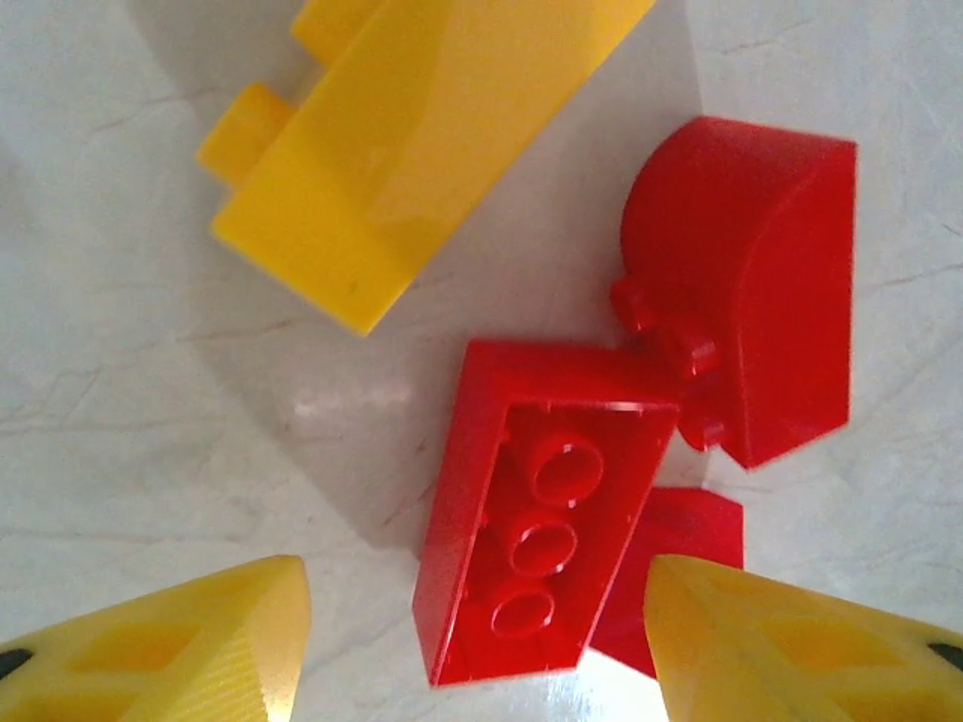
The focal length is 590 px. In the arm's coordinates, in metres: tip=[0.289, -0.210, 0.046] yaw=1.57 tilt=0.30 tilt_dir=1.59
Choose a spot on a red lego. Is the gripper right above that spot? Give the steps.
Red lego: at (563, 429)
Spot straight below the gripper: (459, 543)
Error right in the image ≈ 0.016 m
Error up in the image ≈ 0.022 m
Image right, in the arm's axes = (cos(yaw), sin(yaw)) = (cos(1.57), sin(1.57)) = (0.001, 1.000)
Image up, in the arm's axes = (-sin(yaw), cos(yaw)) = (-1.000, 0.001)
Move = error right × image right + error up × image up = 0.016 × (0.001, 1.000) + 0.022 × (-1.000, 0.001) = (-0.022, 0.016) m
Goal = tip + move = (0.289, -0.210) + (-0.022, 0.016) = (0.267, -0.194) m
Length of the move = √((-0.022)² + 0.016²) = 0.027 m
Lined up (within 0.02 m)? 0.027 ≥ 0.02, so no
